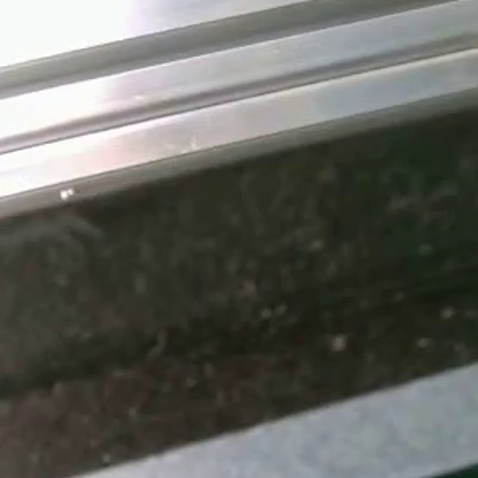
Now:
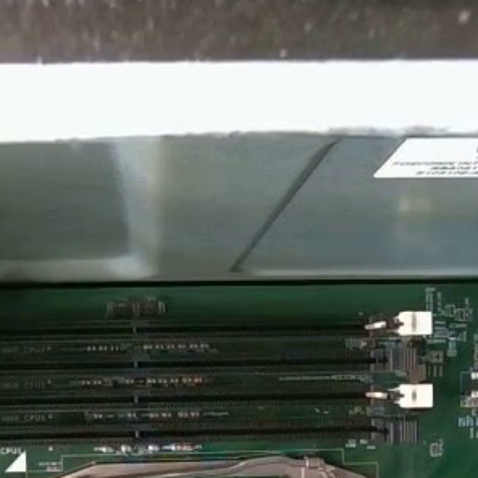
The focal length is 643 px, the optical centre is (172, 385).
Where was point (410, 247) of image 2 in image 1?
hidden
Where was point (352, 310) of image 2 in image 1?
hidden
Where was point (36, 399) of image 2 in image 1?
out of view
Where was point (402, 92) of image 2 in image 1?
[281, 464]
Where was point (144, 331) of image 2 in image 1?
hidden
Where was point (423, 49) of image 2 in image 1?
[295, 399]
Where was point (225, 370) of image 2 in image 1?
hidden
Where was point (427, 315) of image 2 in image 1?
hidden
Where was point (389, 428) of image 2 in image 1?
out of view
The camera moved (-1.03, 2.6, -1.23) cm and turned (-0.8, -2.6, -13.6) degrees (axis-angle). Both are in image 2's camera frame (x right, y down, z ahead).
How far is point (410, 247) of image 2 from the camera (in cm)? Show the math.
Match in image 1: hidden, so can't triangulate
Estimated depth: about 15.3 cm
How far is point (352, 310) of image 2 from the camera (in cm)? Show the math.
Match in image 1: hidden, so can't triangulate
Estimated depth: about 19.5 cm
